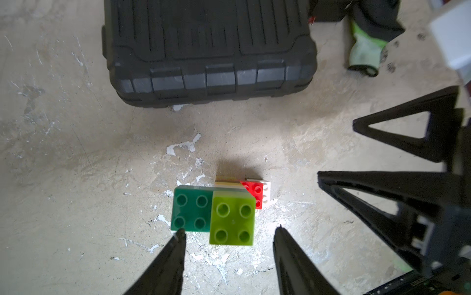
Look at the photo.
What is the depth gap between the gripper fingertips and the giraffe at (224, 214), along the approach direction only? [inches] 0.7
